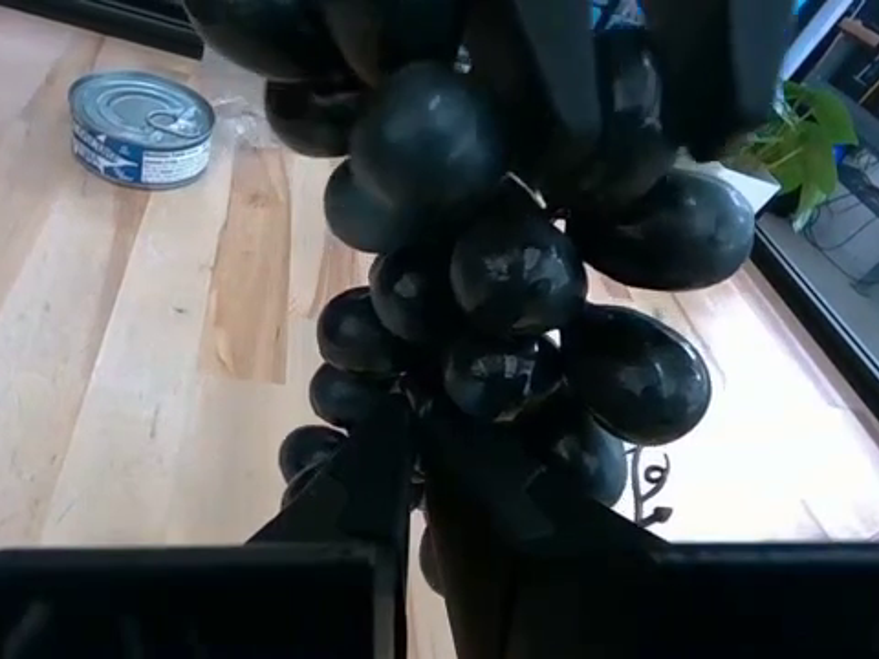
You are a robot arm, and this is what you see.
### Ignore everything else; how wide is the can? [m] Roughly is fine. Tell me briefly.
Looks like 0.08 meters.

